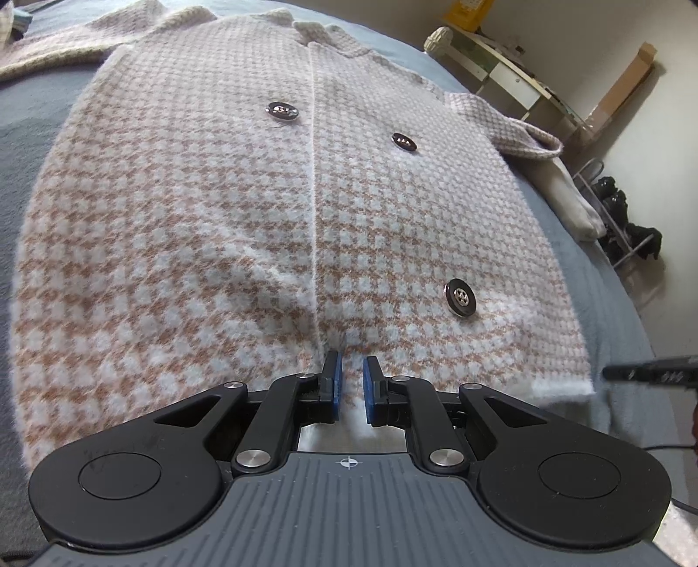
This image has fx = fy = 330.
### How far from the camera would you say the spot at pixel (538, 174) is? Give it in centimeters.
47.6

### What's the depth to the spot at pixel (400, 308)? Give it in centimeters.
18.7

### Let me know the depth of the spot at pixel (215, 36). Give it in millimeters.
306

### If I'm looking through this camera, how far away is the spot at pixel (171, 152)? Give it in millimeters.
170

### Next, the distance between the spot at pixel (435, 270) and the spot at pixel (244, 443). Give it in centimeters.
18.0

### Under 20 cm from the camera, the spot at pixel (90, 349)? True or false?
true

